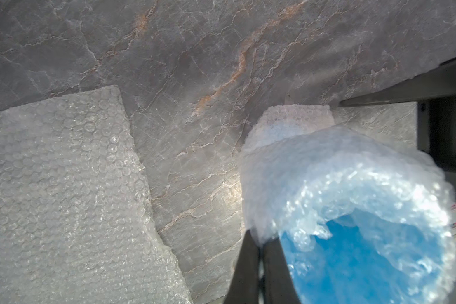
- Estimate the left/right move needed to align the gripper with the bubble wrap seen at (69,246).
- 233 millimeters to the left
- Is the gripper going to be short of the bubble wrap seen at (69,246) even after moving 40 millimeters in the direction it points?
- yes
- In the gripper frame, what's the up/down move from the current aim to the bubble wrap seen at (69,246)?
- 145 millimeters down
